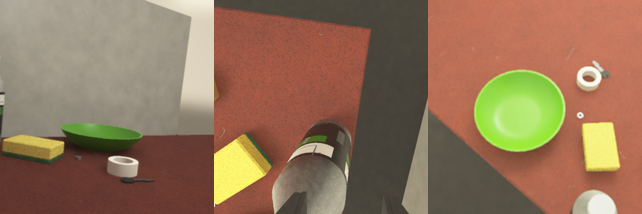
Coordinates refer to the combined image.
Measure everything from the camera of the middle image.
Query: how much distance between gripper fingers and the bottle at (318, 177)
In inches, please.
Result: The gap is 2.6 inches.
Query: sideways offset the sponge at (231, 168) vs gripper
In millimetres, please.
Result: Around 141 millimetres to the left.
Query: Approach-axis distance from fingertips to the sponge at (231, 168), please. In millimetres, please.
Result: I'd say 160 millimetres.
